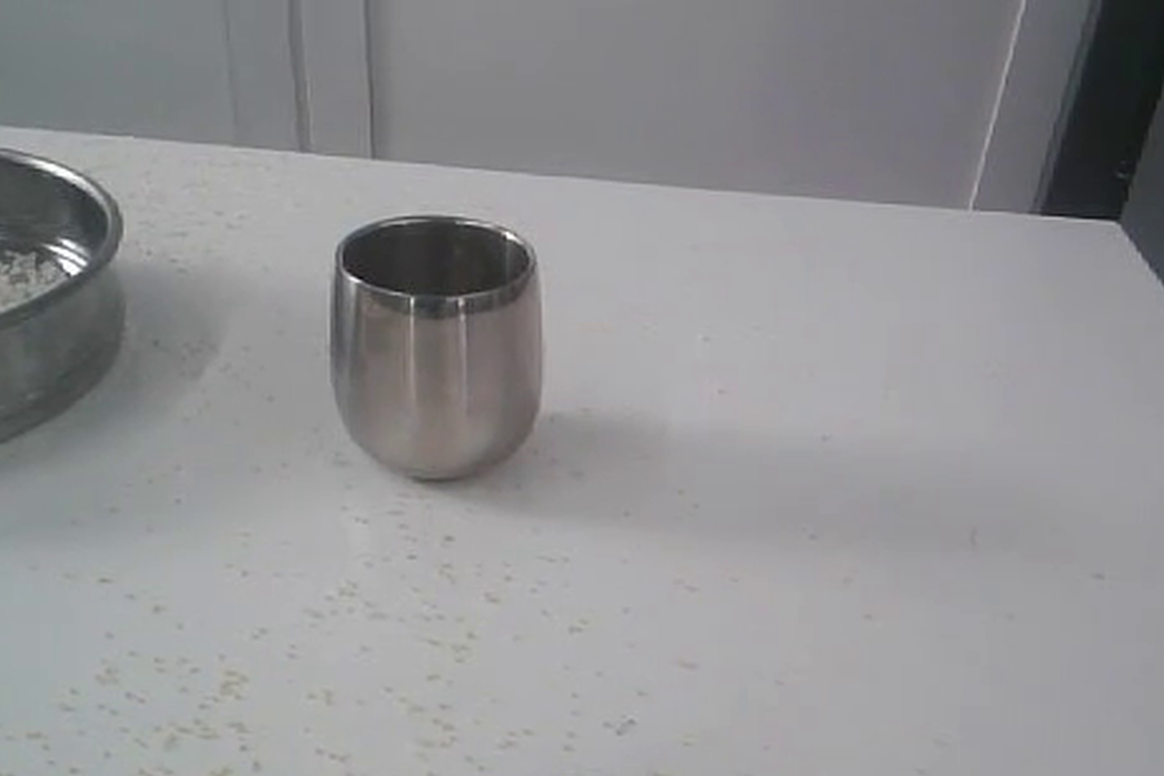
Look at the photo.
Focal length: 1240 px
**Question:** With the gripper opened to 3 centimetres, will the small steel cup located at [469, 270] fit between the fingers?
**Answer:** Nope

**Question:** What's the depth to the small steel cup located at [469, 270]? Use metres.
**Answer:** 0.466 metres

